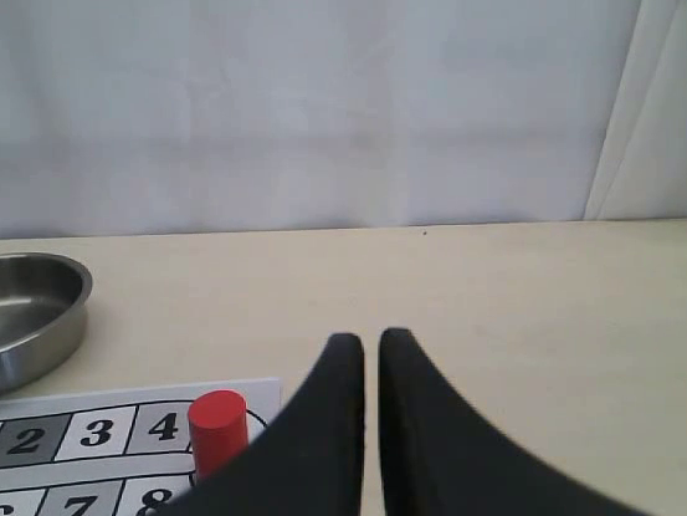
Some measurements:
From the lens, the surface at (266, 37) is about 63.5 centimetres away.
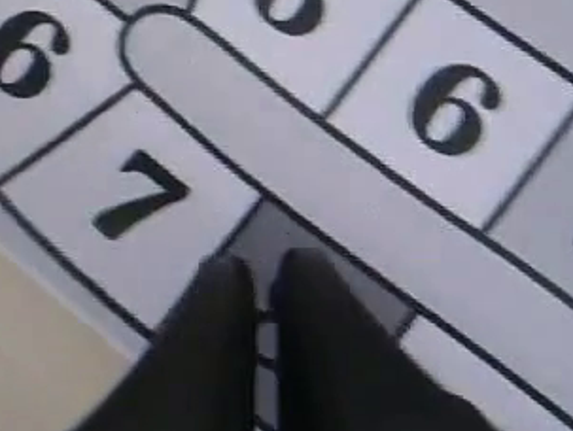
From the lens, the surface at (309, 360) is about 9.1 centimetres away.
